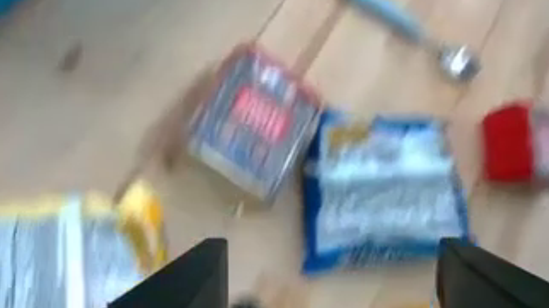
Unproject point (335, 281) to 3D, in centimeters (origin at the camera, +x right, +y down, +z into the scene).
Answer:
(4.2, 8.9, 38.1)

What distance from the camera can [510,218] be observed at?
483mm

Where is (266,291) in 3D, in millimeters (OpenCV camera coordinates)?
(-5, 89, 356)

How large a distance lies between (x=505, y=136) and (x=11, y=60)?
38.2 centimetres

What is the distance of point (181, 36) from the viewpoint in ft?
1.22

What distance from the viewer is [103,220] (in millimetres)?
293

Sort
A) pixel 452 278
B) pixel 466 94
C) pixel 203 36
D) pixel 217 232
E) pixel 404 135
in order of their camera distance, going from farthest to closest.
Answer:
pixel 466 94, pixel 404 135, pixel 203 36, pixel 217 232, pixel 452 278

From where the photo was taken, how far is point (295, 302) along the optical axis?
364 millimetres

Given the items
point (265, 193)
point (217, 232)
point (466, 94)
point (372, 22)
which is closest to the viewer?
point (265, 193)

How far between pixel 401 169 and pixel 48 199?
0.760 feet

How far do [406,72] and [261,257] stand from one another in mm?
209

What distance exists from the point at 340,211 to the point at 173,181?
0.11m

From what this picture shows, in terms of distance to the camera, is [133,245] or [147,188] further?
[147,188]

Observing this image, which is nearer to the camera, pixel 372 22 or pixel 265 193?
pixel 265 193

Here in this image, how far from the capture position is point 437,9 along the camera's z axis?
50.2 centimetres

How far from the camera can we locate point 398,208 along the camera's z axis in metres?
0.38

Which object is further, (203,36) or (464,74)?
(464,74)

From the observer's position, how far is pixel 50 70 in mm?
324

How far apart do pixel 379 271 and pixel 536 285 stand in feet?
1.08

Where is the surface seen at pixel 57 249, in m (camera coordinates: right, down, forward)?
(-0.105, 0.047, 0.270)

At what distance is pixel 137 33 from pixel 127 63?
0.90 inches

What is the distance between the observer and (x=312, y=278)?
0.37 meters

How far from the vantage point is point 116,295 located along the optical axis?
0.887 ft
